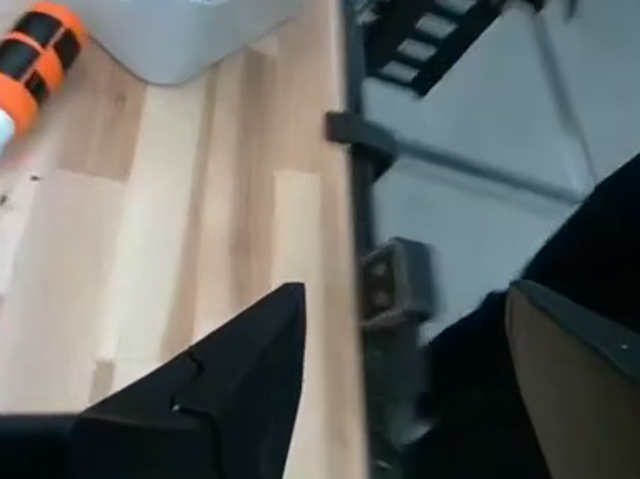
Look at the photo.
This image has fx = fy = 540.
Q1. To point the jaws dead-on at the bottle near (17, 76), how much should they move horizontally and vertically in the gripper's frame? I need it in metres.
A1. 0.189 m left and 0.028 m up.

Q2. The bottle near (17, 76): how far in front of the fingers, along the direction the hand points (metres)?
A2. 0.186 m.

